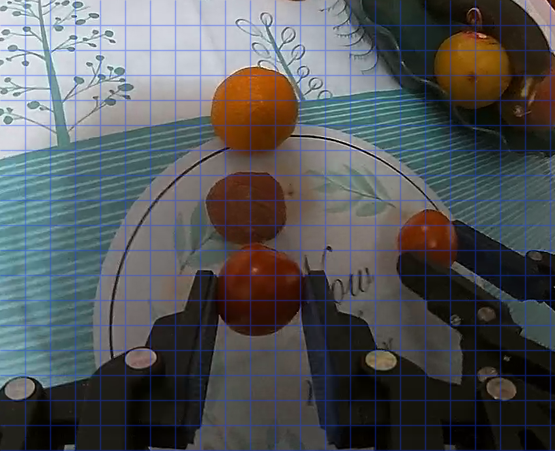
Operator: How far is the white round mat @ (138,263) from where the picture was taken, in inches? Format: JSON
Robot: {"estimate_in": 6.2}
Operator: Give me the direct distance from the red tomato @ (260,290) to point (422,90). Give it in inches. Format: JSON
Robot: {"estimate_in": 8.2}
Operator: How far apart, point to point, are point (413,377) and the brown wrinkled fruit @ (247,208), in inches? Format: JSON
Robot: {"estimate_in": 3.6}
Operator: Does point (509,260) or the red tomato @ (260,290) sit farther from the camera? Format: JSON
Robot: {"estimate": "point (509,260)"}
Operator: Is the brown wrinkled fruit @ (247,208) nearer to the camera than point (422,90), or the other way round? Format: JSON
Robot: {"estimate": "brown wrinkled fruit @ (247,208)"}
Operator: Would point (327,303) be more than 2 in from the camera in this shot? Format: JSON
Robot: {"estimate": true}
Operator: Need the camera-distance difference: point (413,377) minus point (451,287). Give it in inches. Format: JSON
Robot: {"estimate_in": -2.7}
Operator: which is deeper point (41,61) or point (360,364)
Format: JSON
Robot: {"estimate": "point (41,61)"}
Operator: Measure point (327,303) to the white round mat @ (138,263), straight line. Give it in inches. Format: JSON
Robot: {"estimate_in": 3.4}
